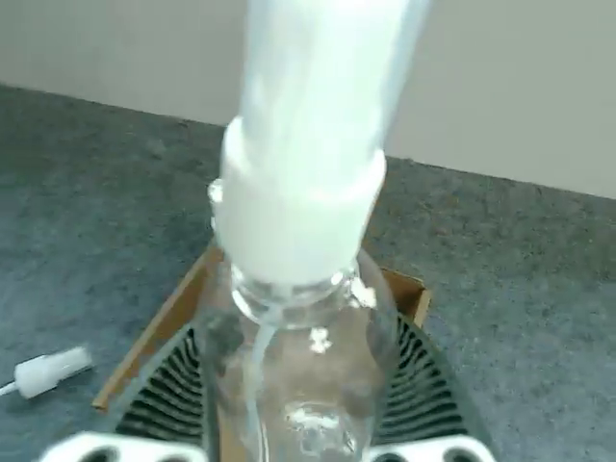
In this image, is the point at 464,63 over 77 centimetres away from the camera?
Answer: No
Is it the case that the point at 44,369 lies farther from the camera than the point at 521,275?
Answer: No
How far do you reckon the point at 521,275 is from the point at 56,315 (cm)? No need to be exact. Tell me briefly.
Answer: Going straight from the point at 521,275 to the point at 56,315 covers 35 centimetres.
